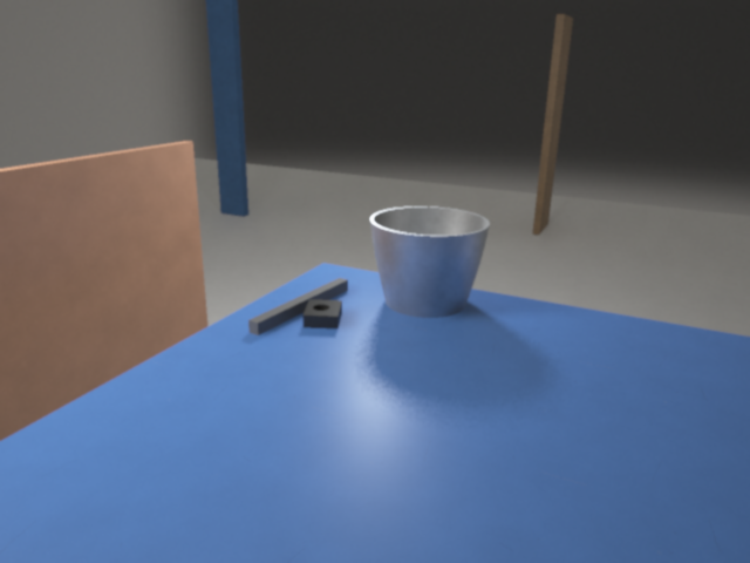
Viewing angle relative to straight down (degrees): 70
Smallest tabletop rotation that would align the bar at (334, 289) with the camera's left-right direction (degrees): 57
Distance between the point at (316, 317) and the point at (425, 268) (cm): 19.9
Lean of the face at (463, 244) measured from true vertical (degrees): 7
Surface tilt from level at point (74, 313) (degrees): 90
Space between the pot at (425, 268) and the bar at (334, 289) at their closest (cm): 7.4
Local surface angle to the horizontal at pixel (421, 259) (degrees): 81
